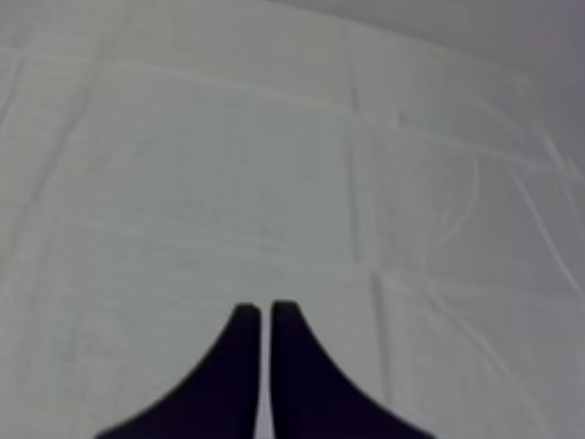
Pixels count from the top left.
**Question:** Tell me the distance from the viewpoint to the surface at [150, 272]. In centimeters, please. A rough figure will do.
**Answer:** 32 cm.

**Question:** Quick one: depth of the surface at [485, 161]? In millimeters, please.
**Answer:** 482 mm.

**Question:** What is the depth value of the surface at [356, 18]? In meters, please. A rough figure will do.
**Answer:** Its depth is about 0.61 m.

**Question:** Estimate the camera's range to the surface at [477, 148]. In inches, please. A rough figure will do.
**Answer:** It's about 19 in away.

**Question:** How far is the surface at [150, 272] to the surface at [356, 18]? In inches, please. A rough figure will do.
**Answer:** Around 17 in, point to point.

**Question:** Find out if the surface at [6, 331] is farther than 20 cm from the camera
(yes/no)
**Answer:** Yes.

